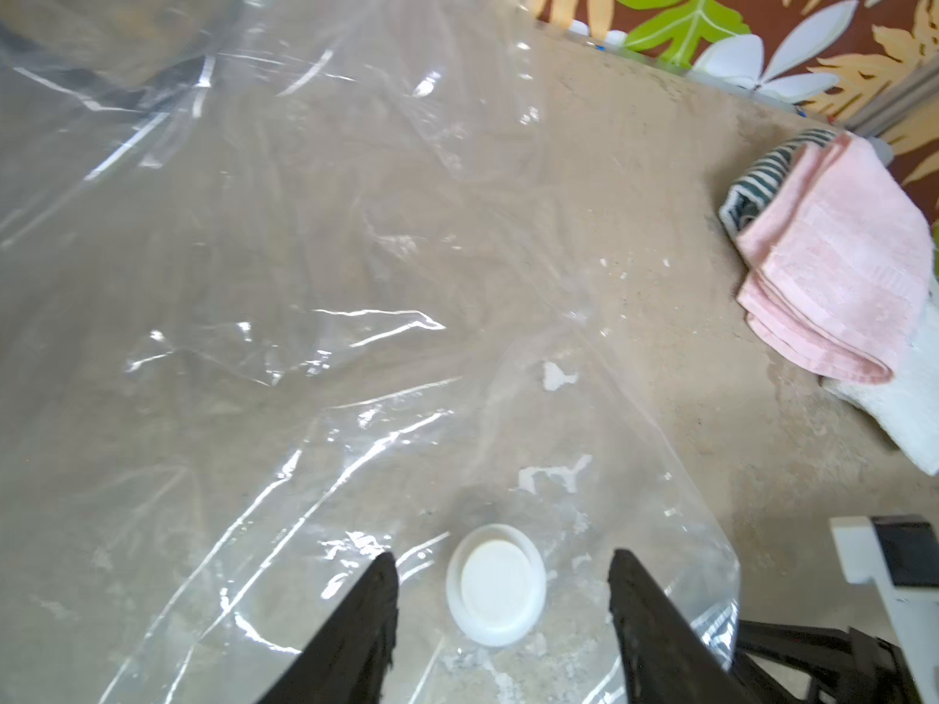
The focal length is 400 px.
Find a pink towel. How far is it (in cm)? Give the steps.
Position in the image: (835, 247)
Edges: (781, 353), (900, 188)
Apparent span = sqrt((900 - 781)^2 + (353 - 188)^2) = 203 px
True span: about 19.3 cm
Distance from the camera = focal length * true span / apparent span = 400 * 19.3 / 203 = 38.0 cm
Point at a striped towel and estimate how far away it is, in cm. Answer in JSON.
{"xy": [752, 190], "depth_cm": 38.7}
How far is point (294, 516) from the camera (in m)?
0.218
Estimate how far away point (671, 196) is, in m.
0.400
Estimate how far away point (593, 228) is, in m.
0.351
